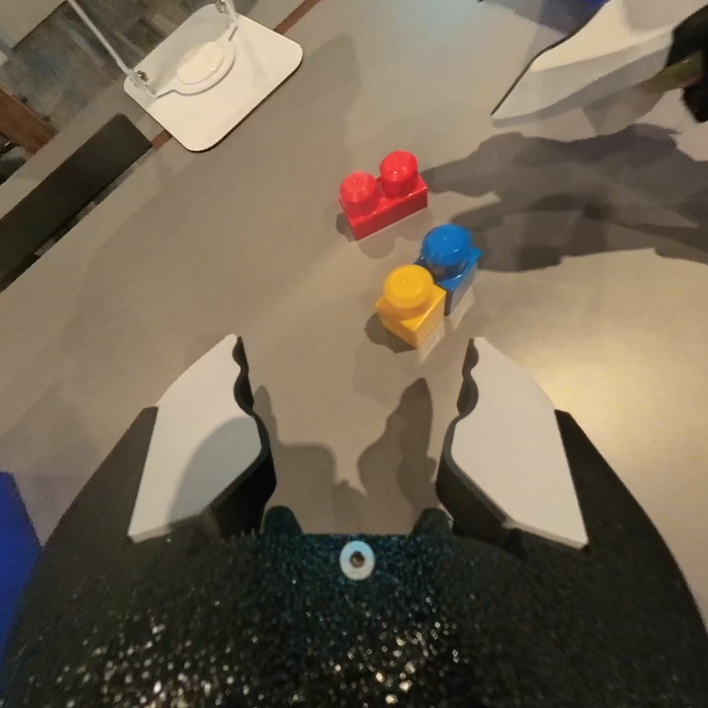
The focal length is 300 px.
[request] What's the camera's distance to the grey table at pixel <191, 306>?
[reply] 270mm.
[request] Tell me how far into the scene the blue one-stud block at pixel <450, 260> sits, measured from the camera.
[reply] 164mm.
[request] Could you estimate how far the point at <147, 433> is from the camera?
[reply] 77mm.
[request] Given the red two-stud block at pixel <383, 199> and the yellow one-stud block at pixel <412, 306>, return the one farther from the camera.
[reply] The red two-stud block.
